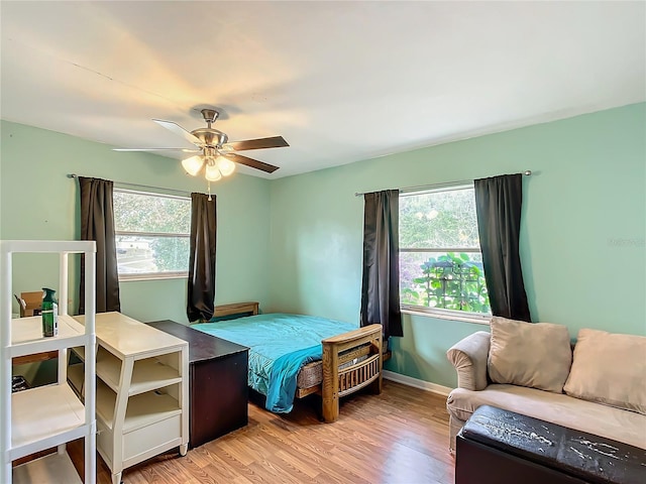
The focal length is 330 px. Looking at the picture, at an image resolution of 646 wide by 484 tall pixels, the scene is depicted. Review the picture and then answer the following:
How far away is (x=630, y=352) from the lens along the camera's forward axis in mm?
2123

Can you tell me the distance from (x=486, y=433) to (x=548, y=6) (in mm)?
2045

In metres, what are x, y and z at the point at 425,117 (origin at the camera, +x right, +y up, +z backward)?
(0.84, 1.02, -2.67)

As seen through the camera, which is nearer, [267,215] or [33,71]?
[33,71]

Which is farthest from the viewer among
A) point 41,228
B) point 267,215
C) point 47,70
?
point 267,215

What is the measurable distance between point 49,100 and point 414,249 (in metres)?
3.40

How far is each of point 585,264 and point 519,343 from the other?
0.83 meters

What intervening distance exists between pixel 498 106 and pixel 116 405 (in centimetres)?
329

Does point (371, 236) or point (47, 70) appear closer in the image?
point (47, 70)

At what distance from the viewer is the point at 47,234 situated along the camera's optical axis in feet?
9.99

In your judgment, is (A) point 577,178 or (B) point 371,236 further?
(B) point 371,236

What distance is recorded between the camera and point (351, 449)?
235 cm

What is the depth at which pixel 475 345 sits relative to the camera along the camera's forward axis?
2514mm

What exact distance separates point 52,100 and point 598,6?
11.0 feet

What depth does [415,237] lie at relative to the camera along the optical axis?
356 centimetres

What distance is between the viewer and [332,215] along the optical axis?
13.9 ft

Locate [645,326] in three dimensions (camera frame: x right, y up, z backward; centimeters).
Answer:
(230, -60, -233)

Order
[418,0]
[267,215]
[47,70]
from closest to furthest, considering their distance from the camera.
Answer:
[418,0], [47,70], [267,215]

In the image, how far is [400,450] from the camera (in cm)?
234

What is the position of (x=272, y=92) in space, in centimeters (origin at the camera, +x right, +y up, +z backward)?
(-35, 104, -226)

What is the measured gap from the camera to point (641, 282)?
2.34 metres

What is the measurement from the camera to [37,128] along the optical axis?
297 cm

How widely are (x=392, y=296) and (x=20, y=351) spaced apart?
2.97 metres
